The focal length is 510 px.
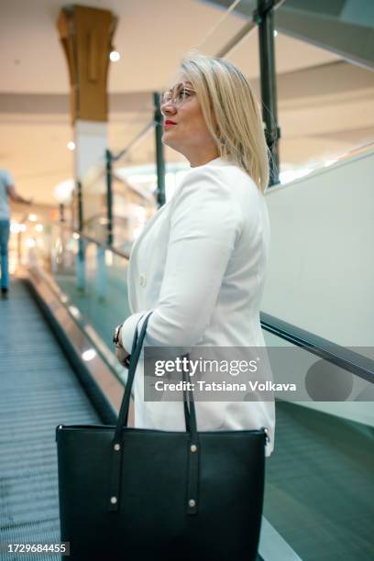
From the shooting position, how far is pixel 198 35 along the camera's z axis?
35.6 feet

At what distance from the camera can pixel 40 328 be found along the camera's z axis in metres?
5.45

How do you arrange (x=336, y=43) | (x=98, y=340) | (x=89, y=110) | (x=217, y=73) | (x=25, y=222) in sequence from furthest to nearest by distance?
(x=25, y=222)
(x=89, y=110)
(x=98, y=340)
(x=336, y=43)
(x=217, y=73)

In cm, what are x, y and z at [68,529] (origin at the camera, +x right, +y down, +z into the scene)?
(-22, 46, 94)

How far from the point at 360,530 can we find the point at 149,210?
16.8ft

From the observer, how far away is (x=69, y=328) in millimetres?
4930

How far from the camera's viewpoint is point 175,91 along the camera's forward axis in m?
1.16

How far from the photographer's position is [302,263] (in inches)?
108

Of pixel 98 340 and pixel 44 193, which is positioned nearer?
pixel 98 340

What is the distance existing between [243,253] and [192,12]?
10.2 m

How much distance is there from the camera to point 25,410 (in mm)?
3400

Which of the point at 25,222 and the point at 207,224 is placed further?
the point at 25,222

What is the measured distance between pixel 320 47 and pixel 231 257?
12.0 ft

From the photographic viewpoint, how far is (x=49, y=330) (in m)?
5.43

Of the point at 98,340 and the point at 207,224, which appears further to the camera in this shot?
the point at 98,340

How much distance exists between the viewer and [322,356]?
4.65ft

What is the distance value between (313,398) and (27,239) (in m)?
11.4

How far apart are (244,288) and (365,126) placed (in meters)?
1.85

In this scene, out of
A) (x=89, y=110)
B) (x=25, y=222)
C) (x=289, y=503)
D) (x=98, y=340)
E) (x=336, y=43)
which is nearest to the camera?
(x=289, y=503)

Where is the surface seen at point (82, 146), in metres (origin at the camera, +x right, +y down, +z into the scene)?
(-2.17, -2.80, 10.69)

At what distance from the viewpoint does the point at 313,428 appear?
2.38 meters

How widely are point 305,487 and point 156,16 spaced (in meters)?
10.0

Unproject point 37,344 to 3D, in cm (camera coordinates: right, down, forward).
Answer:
(-142, 60, 486)
